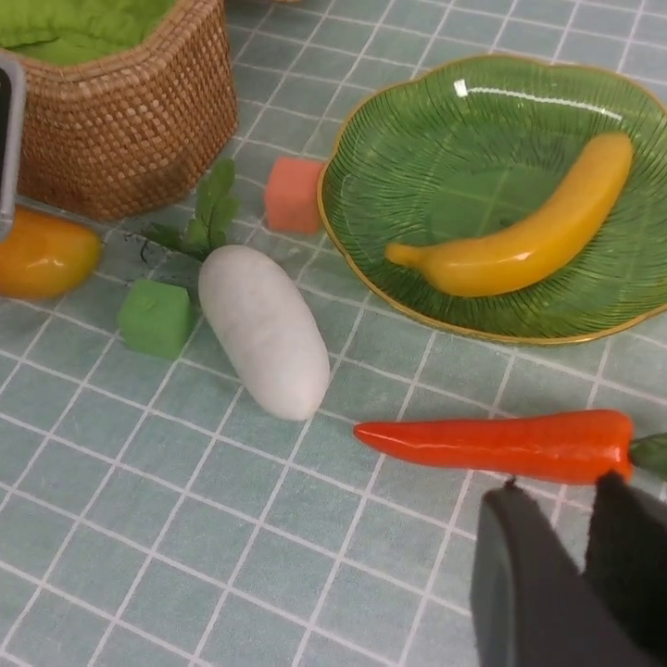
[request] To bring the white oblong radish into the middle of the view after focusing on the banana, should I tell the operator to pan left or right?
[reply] Left
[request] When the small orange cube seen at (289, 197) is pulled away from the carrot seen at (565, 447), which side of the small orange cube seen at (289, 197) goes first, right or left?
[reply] Left
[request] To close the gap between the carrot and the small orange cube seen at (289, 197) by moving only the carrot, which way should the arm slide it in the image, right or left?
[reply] Left
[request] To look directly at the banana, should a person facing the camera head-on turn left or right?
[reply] Left
